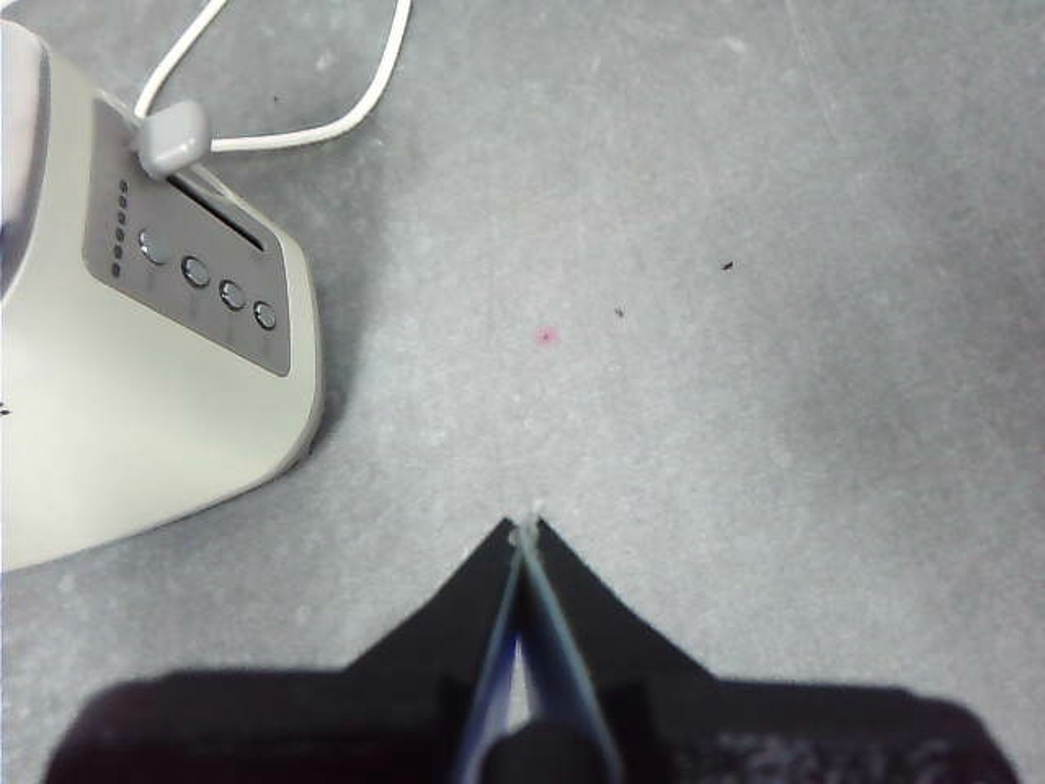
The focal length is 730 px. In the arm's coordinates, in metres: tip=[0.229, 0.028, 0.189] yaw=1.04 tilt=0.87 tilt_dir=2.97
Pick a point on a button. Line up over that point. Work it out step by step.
Button: pixel (193, 270)
Where the gripper would land: (705, 634)
Gap right in the picture ~ -0.173 m
Gap up in the picture ~ 0.133 m
Picture right, in the arm's axes = (cos(yaw), sin(yaw)) = (cos(1.04), sin(1.04)) = (0.506, 0.862)
Picture up, in the arm's axes = (-sin(yaw), cos(yaw)) = (-0.862, 0.506)
Move = gap right * picture right + gap up * picture up = -0.173 * (0.506, 0.862) + 0.133 * (-0.862, 0.506) = (-0.202, -0.082) m
Goal = tip + move = (0.229, 0.028) + (-0.202, -0.082) = (0.027, -0.054) m
Distance to move = sqrt((-0.202)**2 + (-0.082)**2) = 0.218 m
Lined up already (within 0.02 m)? 0.218 >= 0.02, so no
